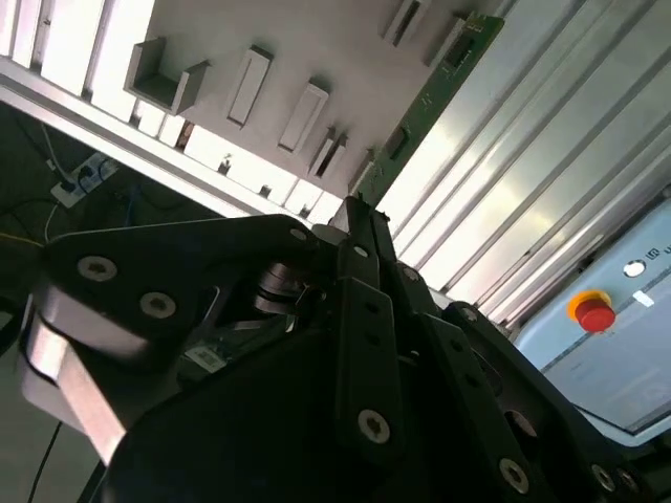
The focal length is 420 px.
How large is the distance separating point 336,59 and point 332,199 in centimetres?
11.6

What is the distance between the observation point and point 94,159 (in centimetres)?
121.3

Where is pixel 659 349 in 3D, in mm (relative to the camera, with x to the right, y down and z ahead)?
(318, 99, 400)

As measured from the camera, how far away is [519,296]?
0.413 m

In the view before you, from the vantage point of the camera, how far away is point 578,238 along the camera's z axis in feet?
1.229

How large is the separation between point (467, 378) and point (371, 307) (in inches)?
0.99

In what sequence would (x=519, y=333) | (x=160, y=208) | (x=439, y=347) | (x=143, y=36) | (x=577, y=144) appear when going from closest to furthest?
1. (x=439, y=347)
2. (x=143, y=36)
3. (x=577, y=144)
4. (x=519, y=333)
5. (x=160, y=208)

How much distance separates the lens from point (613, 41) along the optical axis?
11.47 inches

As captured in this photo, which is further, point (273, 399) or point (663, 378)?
point (663, 378)

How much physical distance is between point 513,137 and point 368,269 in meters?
0.269

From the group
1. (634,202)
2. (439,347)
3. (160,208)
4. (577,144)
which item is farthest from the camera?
(160,208)

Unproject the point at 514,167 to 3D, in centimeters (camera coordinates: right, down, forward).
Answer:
(14.9, -6.7, 34.2)

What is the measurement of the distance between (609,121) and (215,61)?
0.305m

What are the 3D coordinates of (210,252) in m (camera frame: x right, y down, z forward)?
(-0.027, 0.001, 0.092)

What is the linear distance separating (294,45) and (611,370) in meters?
0.430

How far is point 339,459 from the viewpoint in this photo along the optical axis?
0.201 feet

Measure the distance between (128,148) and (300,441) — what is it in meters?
0.355

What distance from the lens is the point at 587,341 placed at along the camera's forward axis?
399 mm

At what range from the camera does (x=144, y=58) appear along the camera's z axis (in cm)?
27.8

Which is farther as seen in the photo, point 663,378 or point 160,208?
point 160,208

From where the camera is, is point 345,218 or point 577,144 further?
point 577,144

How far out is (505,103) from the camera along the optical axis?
31.7 cm

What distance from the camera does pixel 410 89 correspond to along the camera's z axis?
30.9cm
